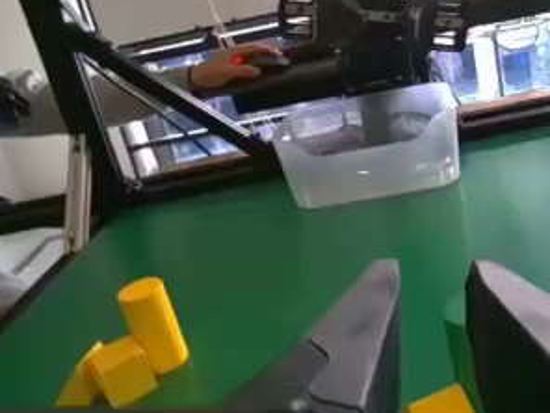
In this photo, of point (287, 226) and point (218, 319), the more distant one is point (287, 226).
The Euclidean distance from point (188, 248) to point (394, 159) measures 226 mm.
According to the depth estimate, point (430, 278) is 456 mm from the camera.
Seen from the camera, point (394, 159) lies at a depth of 596 mm.
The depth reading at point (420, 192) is 612 mm.
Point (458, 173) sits 620 mm from the camera.
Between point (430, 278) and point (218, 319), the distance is 167 mm.
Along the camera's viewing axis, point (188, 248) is 639 mm out.
